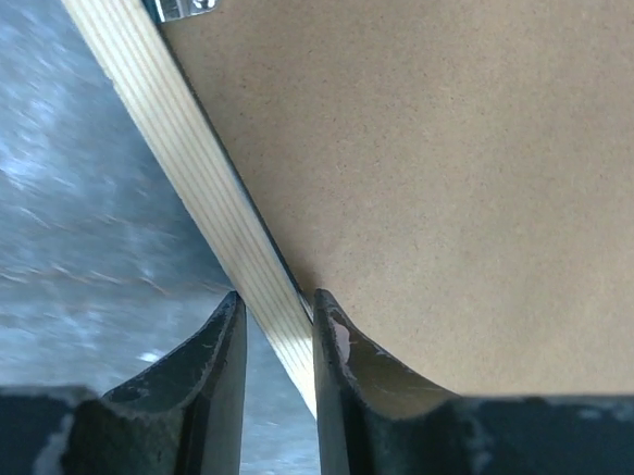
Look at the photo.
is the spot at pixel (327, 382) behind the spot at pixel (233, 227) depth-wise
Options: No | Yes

No

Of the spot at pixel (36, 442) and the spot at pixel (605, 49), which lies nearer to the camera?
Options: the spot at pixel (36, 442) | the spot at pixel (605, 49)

the spot at pixel (36, 442)

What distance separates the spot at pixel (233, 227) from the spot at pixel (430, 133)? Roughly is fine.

3 in

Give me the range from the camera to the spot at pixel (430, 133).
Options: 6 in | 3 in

6 in

